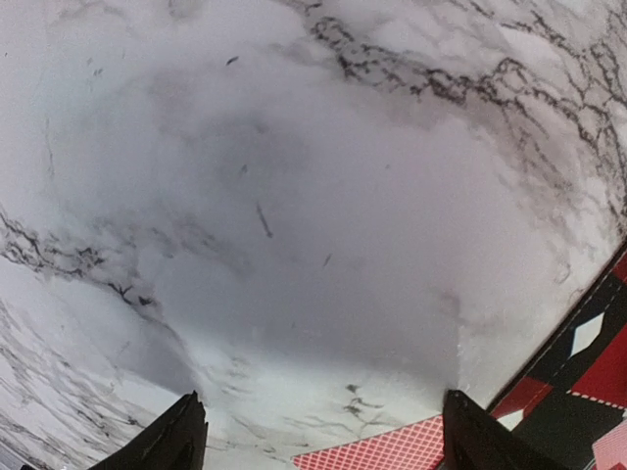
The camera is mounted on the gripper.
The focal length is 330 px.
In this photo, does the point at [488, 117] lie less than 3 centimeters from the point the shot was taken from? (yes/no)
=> no
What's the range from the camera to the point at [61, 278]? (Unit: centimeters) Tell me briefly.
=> Maybe 8.5 centimeters.
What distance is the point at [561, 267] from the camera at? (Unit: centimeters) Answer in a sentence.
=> It's about 7.5 centimeters away.
